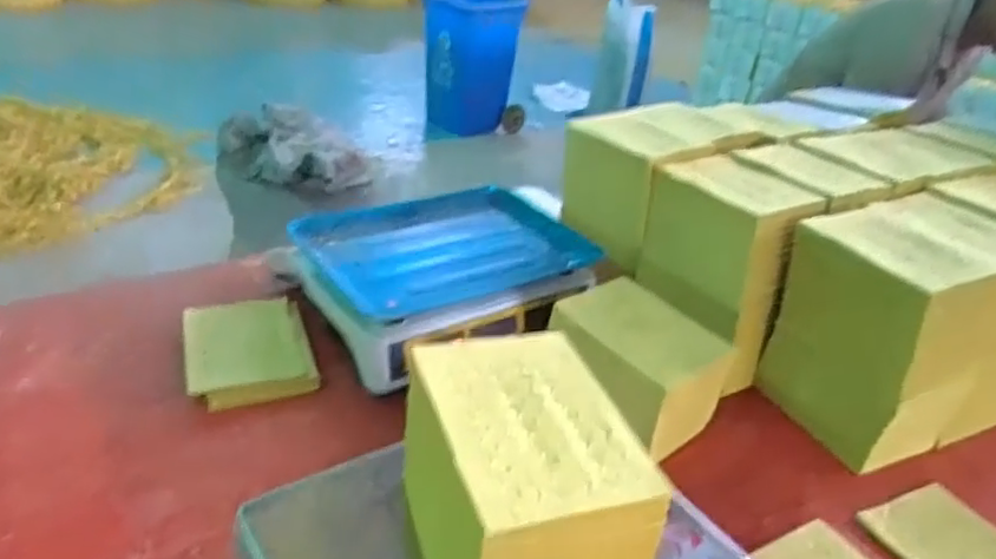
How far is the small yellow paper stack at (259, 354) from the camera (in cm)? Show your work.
Endpoints: (184, 366), (310, 342)
Physical span ≈ 14.3 cm
Apparent span = √((310 - 184)² + (366 - 342)²) = 128 px
Focal length ≈ 730 px
Distance = focal length × physical span / apparent span = 730 × 14.3 / 128 = 81.6 cm
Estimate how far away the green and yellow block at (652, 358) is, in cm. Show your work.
Endpoints: (578, 293), (693, 437)
Physical span ≈ 19.4 cm
Apparent span = √((693 - 578)² + (437 - 293)²) = 184 px
Distance = focal length × physical span / apparent span = 730 × 19.4 / 184 = 77.0 cm
